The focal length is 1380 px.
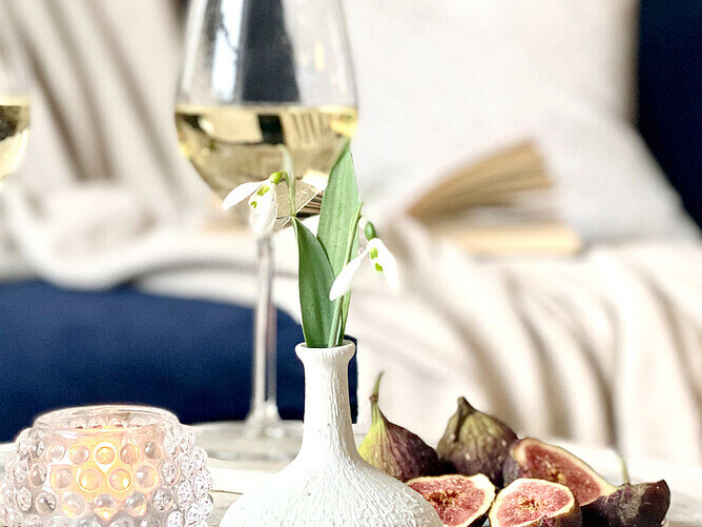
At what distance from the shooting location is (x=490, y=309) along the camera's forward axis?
1492 mm

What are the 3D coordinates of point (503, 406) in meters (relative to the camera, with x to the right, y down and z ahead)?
(0.16, 0.15, 1.43)

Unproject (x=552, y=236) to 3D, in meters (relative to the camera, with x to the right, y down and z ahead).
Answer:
(0.26, -0.04, 1.83)

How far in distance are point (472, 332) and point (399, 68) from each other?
2.28 ft

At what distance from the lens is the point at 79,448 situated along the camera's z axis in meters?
0.57

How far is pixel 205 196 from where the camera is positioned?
2.07 m

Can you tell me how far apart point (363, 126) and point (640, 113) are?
0.54m

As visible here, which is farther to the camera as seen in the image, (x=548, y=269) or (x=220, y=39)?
(x=548, y=269)

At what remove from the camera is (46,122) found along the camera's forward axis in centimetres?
198

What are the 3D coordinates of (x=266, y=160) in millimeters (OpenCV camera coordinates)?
(-47, -57, 769)

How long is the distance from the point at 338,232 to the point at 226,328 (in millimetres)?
940

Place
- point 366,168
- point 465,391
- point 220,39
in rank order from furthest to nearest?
point 366,168
point 465,391
point 220,39

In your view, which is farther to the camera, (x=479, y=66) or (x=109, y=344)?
(x=479, y=66)

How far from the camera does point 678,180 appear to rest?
2.23 metres

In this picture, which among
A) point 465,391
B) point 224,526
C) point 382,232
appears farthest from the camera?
point 382,232

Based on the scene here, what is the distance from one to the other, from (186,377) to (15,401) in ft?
0.59

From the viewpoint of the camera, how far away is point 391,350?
1.36 metres

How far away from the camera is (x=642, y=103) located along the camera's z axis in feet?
7.54

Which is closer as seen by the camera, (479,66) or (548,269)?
(548,269)

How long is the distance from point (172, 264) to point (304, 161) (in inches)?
35.4

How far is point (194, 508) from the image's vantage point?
1.93ft

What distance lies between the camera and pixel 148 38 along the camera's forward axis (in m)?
2.15

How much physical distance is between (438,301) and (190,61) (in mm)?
813
